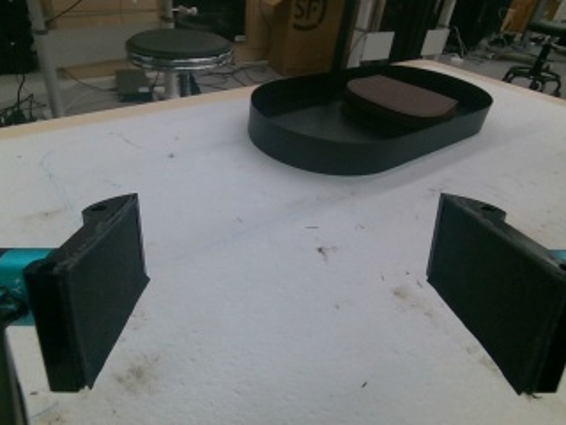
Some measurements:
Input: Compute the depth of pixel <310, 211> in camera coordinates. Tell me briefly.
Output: Measured from the camera, pixel <310, 211> is 27 centimeters away.
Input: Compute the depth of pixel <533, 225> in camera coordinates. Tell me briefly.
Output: Measured from the camera, pixel <533, 225> is 29 centimeters away.
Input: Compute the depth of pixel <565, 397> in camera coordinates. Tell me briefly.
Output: Measured from the camera, pixel <565, 397> is 18 centimeters away.
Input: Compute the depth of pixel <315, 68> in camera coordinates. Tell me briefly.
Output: Measured from the camera, pixel <315, 68> is 267 centimeters away.
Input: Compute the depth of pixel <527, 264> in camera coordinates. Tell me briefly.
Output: Measured from the camera, pixel <527, 264> is 8 centimeters away.
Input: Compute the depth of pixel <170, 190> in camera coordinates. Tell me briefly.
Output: Measured from the camera, pixel <170, 190> is 28 centimeters away.
